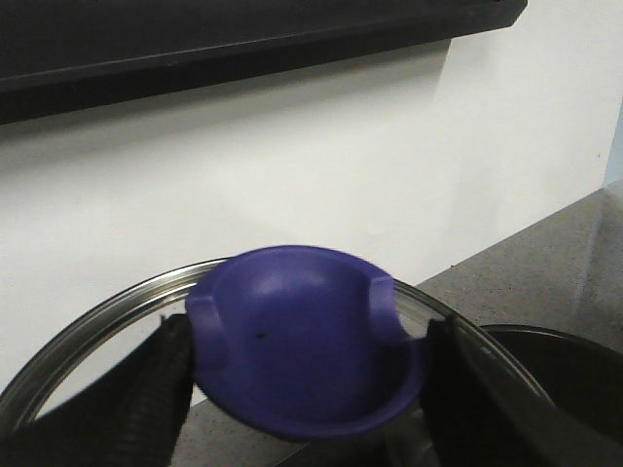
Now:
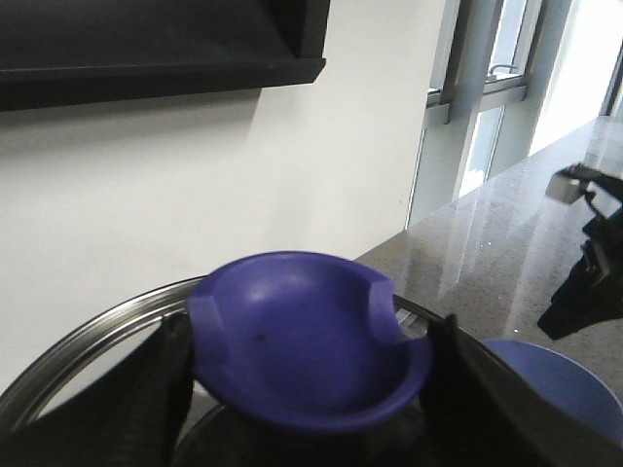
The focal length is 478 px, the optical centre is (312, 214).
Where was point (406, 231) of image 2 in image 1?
[603, 189]
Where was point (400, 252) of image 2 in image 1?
[598, 212]
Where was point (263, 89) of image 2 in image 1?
[453, 40]
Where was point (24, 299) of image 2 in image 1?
[251, 240]
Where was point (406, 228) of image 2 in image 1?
[603, 186]
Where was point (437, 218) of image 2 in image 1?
out of view
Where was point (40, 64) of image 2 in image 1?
[274, 33]
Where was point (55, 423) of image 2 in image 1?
on the gripper
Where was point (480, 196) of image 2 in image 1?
out of view
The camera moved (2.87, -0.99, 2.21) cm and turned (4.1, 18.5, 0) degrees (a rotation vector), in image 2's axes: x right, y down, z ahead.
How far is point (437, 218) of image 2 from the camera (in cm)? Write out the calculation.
Same point in image 1: out of view, so can't triangulate
Depth ≈ 92.9 cm
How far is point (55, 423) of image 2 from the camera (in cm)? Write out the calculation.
Same point in image 1: it moves with the camera, so can't triangulate
Depth ≈ 6.8 cm
